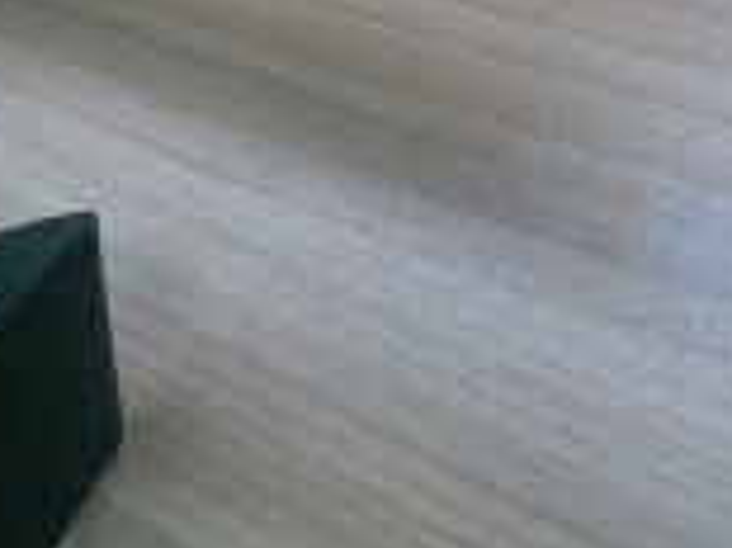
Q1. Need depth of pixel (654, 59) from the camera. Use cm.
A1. roughly 15 centimeters

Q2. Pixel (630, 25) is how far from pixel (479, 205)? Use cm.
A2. roughly 4 centimeters

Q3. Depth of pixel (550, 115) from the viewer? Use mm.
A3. roughly 147 millimeters

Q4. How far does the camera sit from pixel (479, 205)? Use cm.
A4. roughly 14 centimeters

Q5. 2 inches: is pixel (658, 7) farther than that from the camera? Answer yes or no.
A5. yes

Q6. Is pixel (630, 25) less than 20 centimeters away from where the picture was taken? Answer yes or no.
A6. yes

